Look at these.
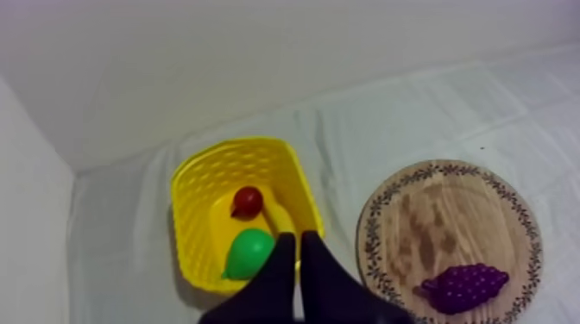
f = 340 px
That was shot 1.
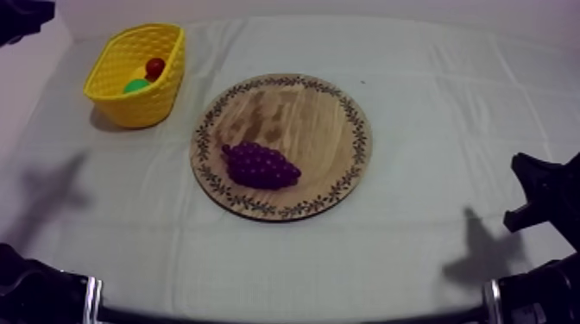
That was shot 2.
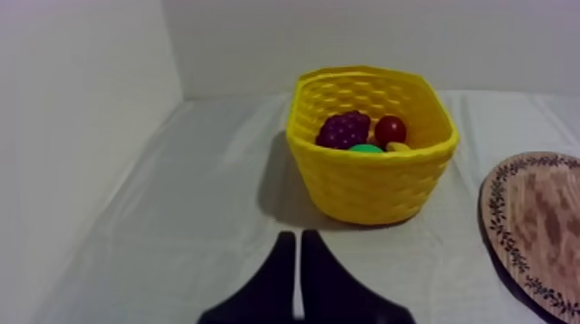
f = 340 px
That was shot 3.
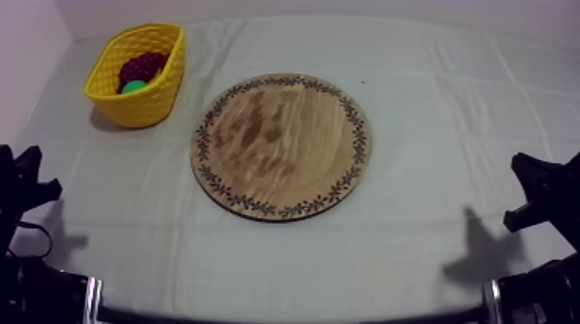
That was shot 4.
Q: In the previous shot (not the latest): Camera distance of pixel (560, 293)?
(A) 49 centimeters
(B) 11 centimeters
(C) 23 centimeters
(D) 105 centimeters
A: (C)
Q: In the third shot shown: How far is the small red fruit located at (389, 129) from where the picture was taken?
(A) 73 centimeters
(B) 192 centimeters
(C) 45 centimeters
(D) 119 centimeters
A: (C)
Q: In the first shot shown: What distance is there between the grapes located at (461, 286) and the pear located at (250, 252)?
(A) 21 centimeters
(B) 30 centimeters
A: (B)
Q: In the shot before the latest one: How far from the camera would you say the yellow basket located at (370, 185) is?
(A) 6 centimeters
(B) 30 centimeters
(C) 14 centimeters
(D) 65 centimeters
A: (B)
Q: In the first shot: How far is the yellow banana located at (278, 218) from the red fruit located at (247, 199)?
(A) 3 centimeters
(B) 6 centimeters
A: (B)
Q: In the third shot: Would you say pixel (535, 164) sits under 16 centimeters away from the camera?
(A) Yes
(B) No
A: (B)
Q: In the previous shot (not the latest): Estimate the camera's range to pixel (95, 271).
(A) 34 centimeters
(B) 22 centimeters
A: (A)
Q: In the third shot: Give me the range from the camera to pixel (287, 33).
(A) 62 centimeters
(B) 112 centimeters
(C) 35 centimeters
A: (A)
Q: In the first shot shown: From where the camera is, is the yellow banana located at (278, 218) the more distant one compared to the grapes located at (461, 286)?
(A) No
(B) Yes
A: (B)
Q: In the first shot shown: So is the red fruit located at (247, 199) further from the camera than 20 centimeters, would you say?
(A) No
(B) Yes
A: (B)
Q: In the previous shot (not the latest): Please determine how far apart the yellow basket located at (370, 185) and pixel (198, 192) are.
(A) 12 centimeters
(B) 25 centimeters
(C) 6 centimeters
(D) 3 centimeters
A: (B)
